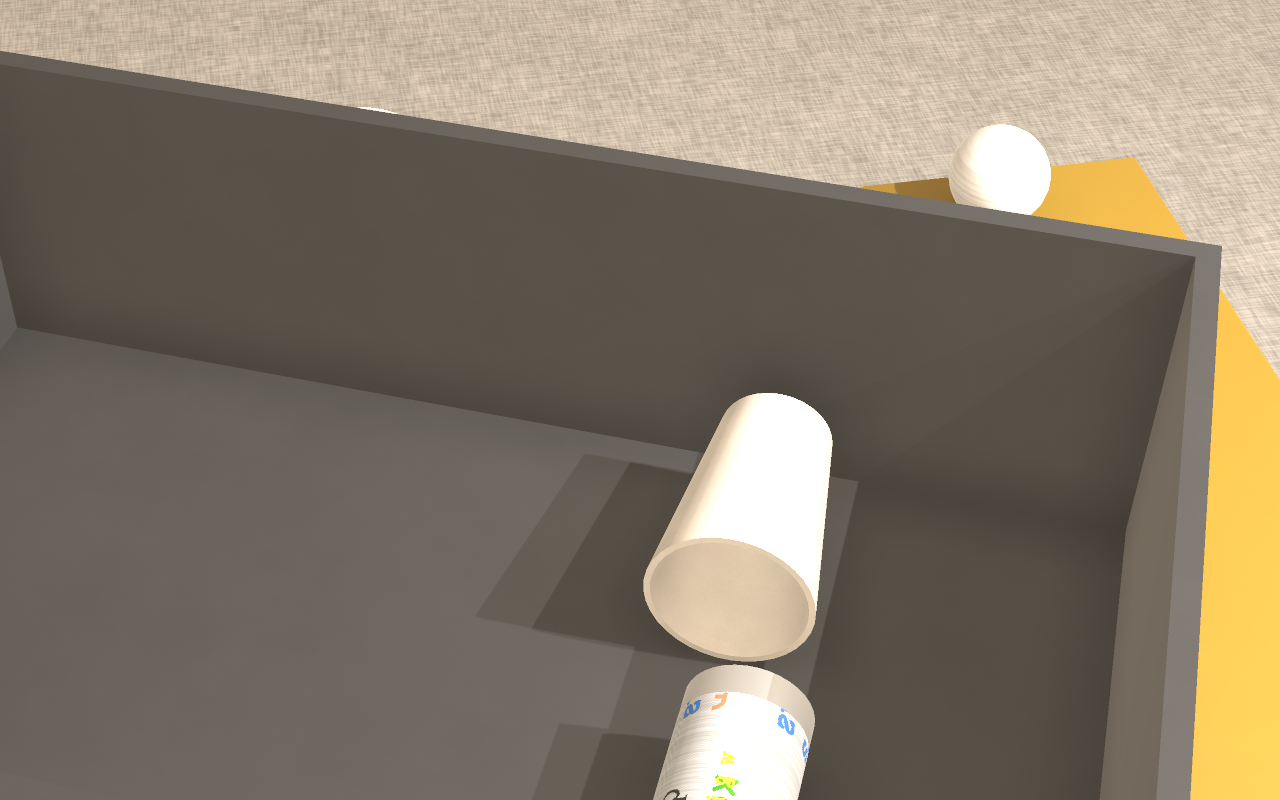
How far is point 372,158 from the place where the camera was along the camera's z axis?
957mm

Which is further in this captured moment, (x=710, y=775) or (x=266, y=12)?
(x=266, y=12)

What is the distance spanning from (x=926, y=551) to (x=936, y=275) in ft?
0.46

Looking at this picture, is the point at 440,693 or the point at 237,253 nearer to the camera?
the point at 440,693

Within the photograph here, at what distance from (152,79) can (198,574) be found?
0.23 metres

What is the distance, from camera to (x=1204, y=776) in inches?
35.03

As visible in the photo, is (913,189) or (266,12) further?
(266,12)

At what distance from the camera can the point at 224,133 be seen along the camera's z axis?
0.97 m

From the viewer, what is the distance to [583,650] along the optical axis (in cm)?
93.1

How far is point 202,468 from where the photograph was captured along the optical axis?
1013mm

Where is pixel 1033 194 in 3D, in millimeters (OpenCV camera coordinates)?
(218, -114, 1146)

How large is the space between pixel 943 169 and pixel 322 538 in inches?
65.24

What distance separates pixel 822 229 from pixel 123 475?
14.27 inches

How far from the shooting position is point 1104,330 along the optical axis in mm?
920

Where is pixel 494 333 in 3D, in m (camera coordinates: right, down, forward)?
(-0.071, -0.032, 1.010)

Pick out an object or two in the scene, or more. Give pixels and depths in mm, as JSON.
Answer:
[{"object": "cup", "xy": [757, 510], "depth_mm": 895}]

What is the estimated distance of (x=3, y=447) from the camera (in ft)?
3.35

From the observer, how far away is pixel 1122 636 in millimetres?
907
